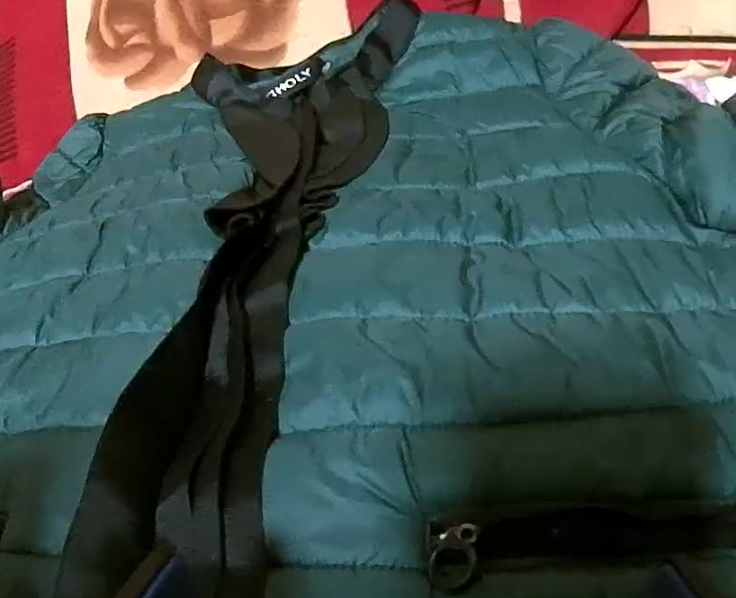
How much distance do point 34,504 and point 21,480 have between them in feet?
0.06

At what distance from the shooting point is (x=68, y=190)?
0.36m

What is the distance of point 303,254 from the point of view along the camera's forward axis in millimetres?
232

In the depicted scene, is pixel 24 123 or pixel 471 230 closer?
pixel 471 230

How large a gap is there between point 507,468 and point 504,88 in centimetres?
26.5

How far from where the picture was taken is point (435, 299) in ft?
0.66

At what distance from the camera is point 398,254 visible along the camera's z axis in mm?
224

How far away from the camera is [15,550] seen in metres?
0.15

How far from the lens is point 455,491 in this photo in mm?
142

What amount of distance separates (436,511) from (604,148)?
0.21 meters

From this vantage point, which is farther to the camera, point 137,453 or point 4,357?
point 4,357

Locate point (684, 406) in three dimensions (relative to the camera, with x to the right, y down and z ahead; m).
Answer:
(0.097, 0.030, 0.147)

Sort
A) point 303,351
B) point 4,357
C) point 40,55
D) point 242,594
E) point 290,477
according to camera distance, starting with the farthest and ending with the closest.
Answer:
point 40,55, point 4,357, point 303,351, point 290,477, point 242,594

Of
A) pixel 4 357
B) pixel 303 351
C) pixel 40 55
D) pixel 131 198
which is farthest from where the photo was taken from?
pixel 40 55

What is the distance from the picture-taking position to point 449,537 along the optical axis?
132mm

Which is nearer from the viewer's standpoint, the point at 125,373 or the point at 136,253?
the point at 125,373

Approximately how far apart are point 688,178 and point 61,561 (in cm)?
29.0

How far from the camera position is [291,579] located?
0.13 meters

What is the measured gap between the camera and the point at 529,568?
0.403ft

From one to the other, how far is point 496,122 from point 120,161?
25.9cm

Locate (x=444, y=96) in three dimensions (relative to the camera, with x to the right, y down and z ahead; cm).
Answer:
(4.6, -13.1, 33.5)

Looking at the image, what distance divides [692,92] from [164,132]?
0.38m

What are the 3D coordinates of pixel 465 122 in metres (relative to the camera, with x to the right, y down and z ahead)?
(0.055, -0.105, 0.310)
